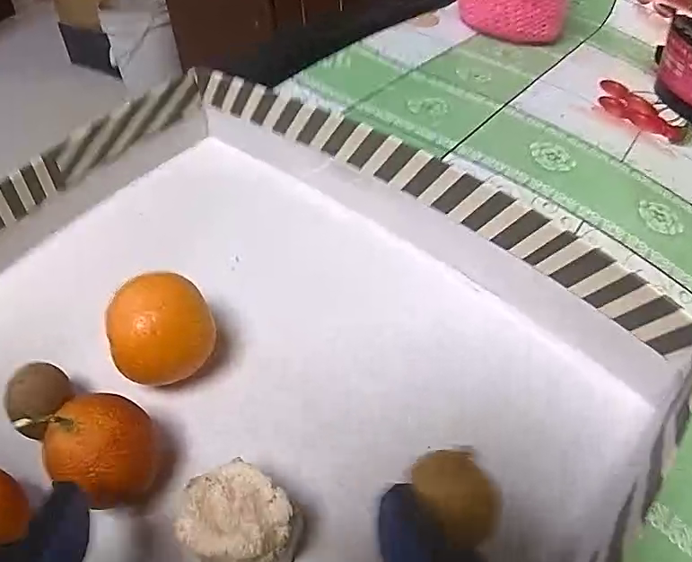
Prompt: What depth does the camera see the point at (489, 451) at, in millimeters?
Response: 148 mm.

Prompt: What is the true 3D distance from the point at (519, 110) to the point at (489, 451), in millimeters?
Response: 195 mm.

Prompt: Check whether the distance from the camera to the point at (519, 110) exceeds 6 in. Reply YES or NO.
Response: YES.

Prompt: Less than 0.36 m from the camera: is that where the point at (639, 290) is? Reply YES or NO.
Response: YES.

